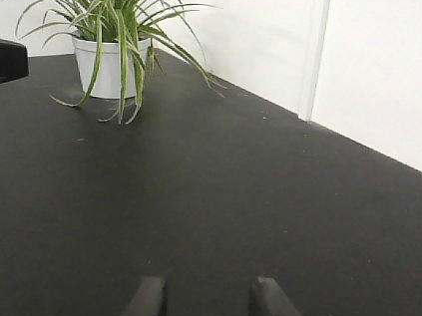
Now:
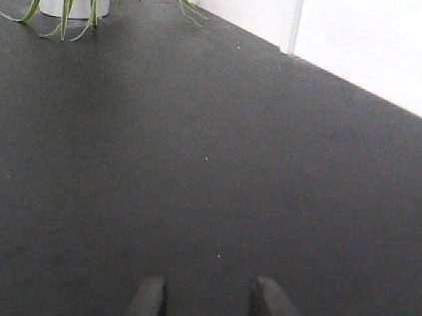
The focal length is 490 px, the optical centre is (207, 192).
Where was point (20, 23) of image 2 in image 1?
[74, 107]
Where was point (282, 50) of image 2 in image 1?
[300, 117]
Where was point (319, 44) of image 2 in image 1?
[335, 113]
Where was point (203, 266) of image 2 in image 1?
out of view
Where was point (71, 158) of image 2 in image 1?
[184, 241]
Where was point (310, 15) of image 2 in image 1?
[325, 90]
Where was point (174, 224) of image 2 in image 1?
[286, 292]
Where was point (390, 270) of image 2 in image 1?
out of view
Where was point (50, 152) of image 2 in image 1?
[165, 236]
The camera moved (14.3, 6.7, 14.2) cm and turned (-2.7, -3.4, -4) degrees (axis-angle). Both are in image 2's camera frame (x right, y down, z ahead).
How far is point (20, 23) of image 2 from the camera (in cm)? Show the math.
In image 1: (74, 107)
Lens distortion: small
With the camera's turn undone = (74, 107) rotated by (2.7, 3.4, 4) degrees = (111, 76)
Shift in x = 111 - 20 = 91 px
Pixels from centre = 111 - 207 = -96 px
Depth = (focal length * move right - pixels from centre * move ahead) / shift = (490 * 14.3 - (-96) * 14.2) / 91 = (7007 - (-1363.2)) / 91 = 8370.2 / 91 = 92.0 cm
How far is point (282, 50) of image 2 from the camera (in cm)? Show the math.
In image 1: (300, 117)
Lens distortion: small
With the camera's turn undone = (300, 117) rotated by (2.7, 3.4, 4) degrees = (337, 100)
Shift in x = 337 - 282 = 55 px
Pixels from centre = 337 - 207 = 130 px
Depth = (focal length * move right - pixels from centre * move ahead) / shift = (490 * 14.3 - 130 * 14.2) / 55 = (7007 - 1846) / 55 = 5161 / 55 = 93.8 cm
